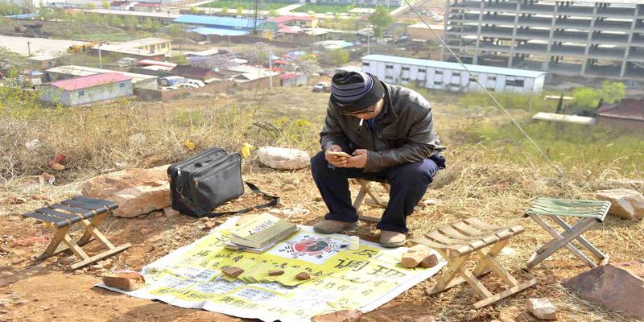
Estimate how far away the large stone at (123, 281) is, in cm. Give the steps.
Endpoints: (102, 280), (144, 280)
True size ≈ 22.3 cm
Size in pixels = 144 - 102 = 42 px
Focal length ≈ 560 px
Distance from the camera = focal length × true size / size in pixels = 560 × 22.3 / 42 = 297.3 cm
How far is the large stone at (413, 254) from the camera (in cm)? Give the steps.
Endpoints: (402, 266), (425, 245)
True size ≈ 16.1 cm
Size in pixels = √((425 - 402)² + (266 - 245)²) = 31 px
Distance from the camera = focal length × true size / size in pixels = 560 × 16.1 / 31 = 290.8 cm
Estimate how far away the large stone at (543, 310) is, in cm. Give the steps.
Endpoints: (527, 308), (556, 308)
True size ≈ 12.4 cm
Size in pixels = 556 - 527 = 29 px
Distance from the camera = focal length × true size / size in pixels = 560 × 12.4 / 29 = 239.4 cm
